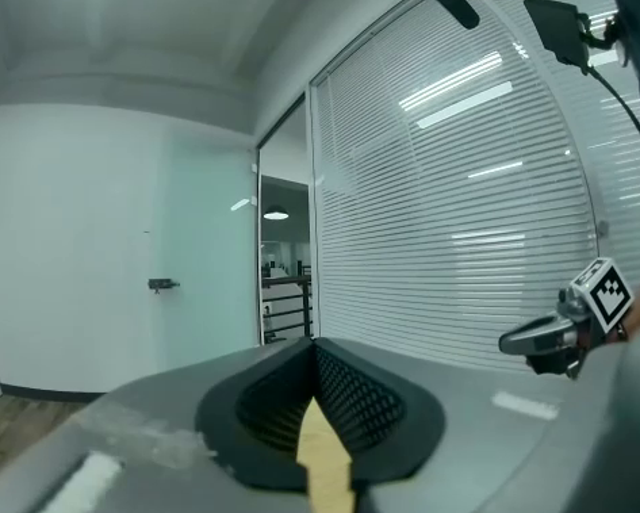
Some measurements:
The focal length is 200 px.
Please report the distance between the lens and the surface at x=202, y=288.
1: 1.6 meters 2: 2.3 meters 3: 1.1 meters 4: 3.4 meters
1: 1.6 meters

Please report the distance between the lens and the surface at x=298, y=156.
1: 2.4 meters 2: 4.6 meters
1: 2.4 meters

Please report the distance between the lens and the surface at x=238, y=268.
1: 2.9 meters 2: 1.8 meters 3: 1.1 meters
2: 1.8 meters

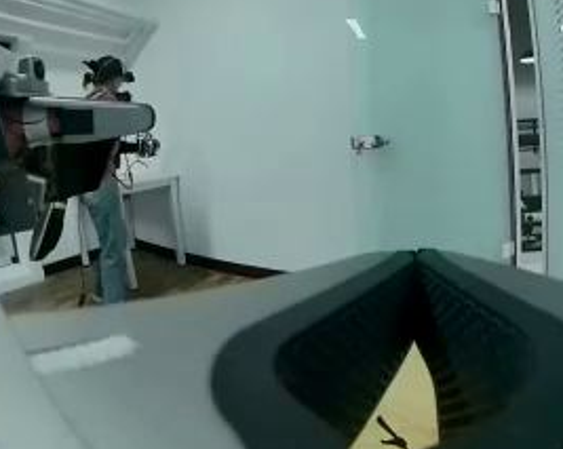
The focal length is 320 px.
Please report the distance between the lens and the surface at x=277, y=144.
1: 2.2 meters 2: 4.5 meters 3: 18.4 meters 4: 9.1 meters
1: 2.2 meters

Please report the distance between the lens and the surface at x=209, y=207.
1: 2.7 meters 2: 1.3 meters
1: 2.7 meters

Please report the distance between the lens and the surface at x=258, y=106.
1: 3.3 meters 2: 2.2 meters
2: 2.2 meters

